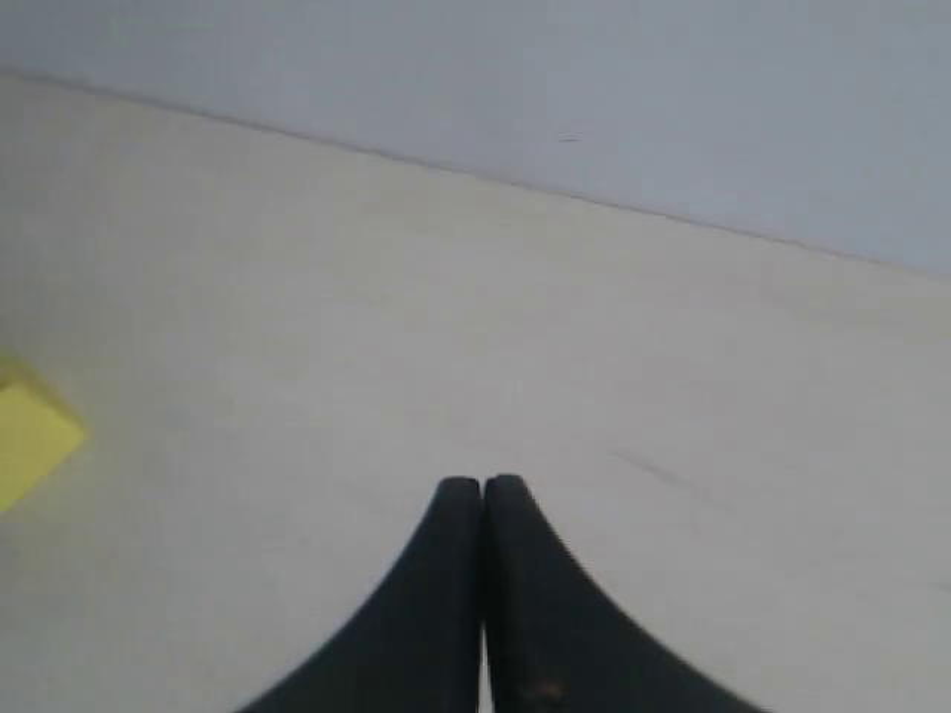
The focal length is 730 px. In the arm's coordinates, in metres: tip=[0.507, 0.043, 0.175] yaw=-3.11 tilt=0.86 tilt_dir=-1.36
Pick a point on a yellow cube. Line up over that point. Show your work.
Yellow cube: at (40, 431)
Going straight down, the gripper lands at: (565, 644)
Offset right in the image ≈ -0.253 m
Offset up in the image ≈ 0.098 m
Image right, in the arm's axes = (cos(yaw), sin(yaw)) = (cos(-3.11), sin(-3.11)) = (-1.000, -0.032)
Image up, in the arm's axes = (-sin(yaw), cos(yaw)) = (0.032, -1.000)
Move = offset right · image right + offset up · image up = -0.253 · (-1.000, -0.032) + 0.098 · (0.032, -1.000) = (0.256, -0.090) m
Target = tip + move = (0.507, 0.043) + (0.256, -0.090) = (0.763, -0.047) m
Distance to move = √(0.256² + (-0.090)²) = 0.271 m
Already lined up (within 0.02 m)? 0.271 ≥ 0.02, so no
